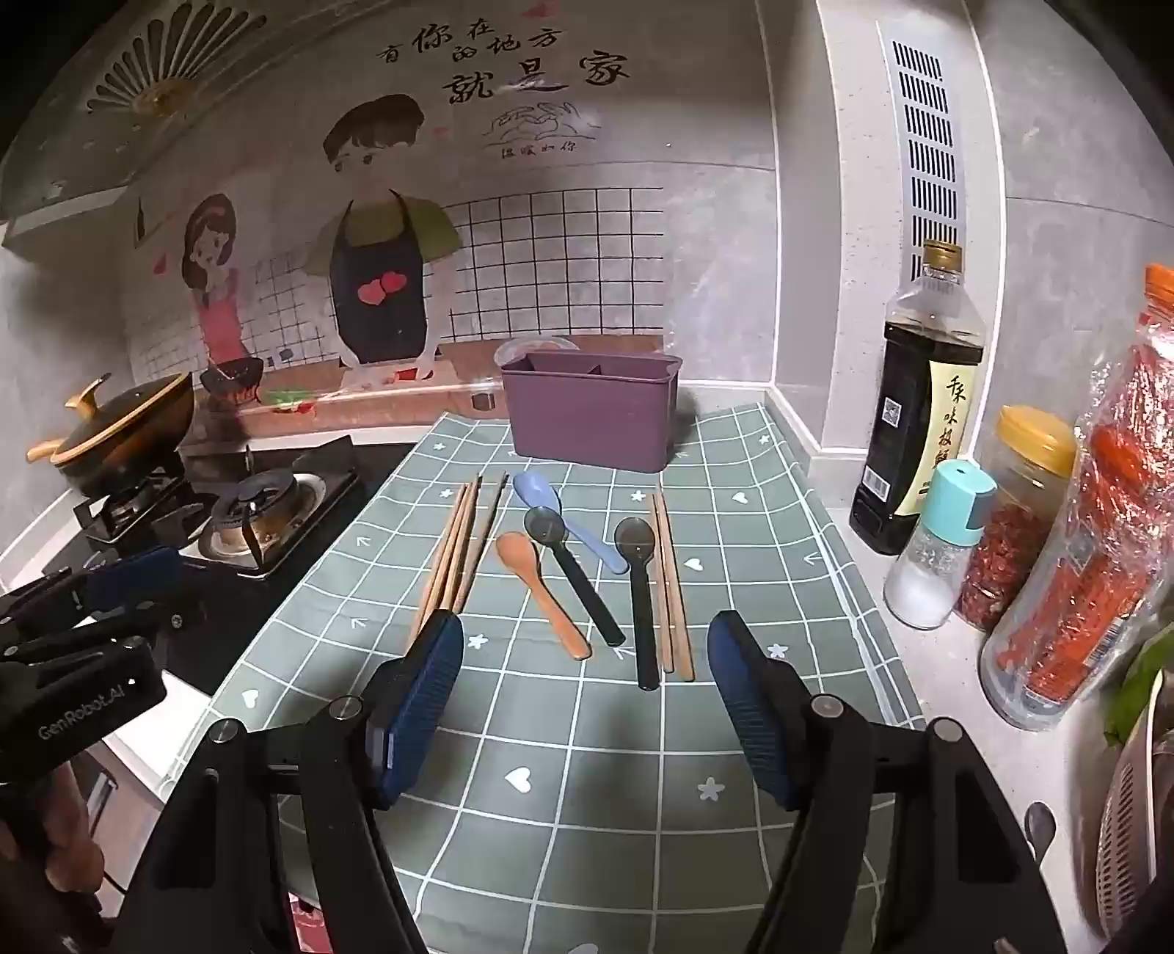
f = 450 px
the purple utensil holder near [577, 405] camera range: 45.9 centimetres
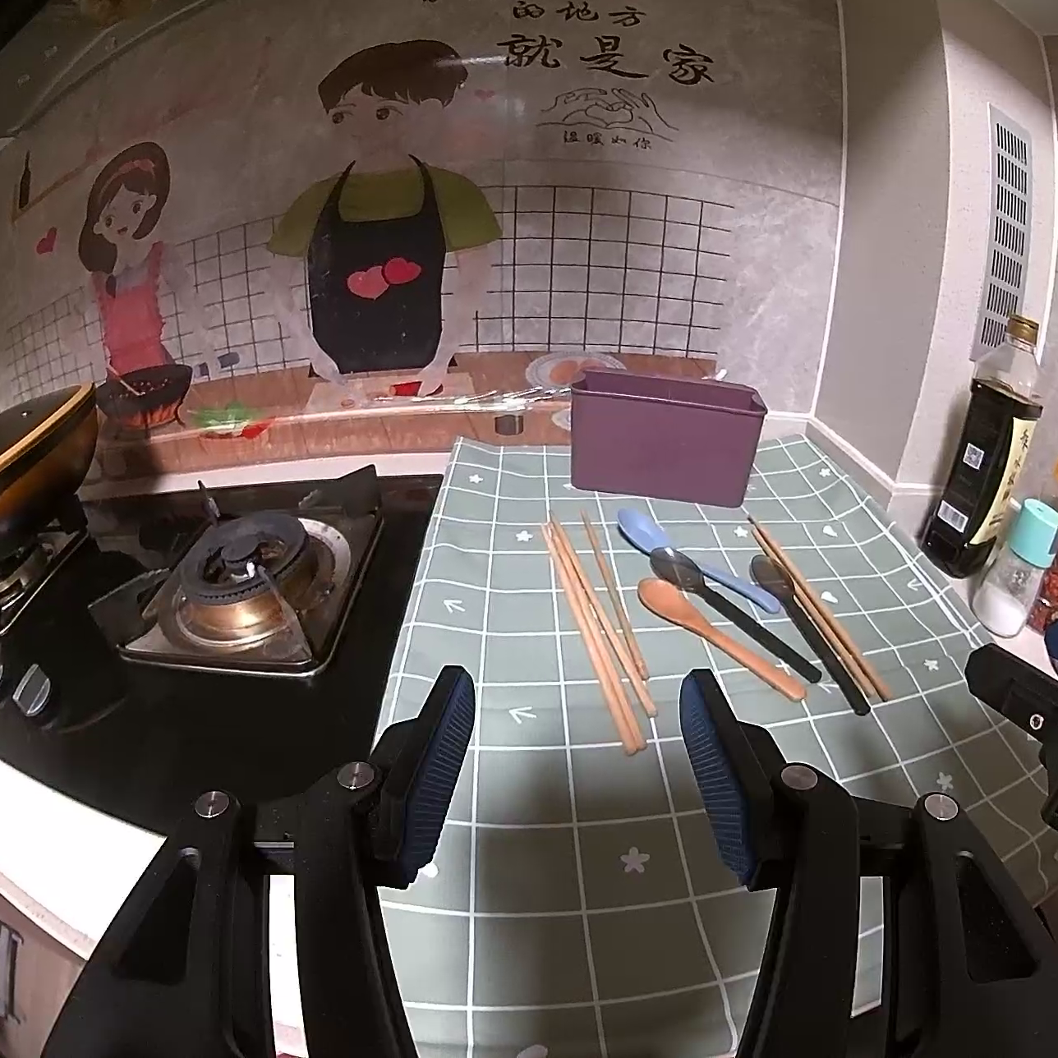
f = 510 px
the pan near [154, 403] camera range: 49.8 centimetres
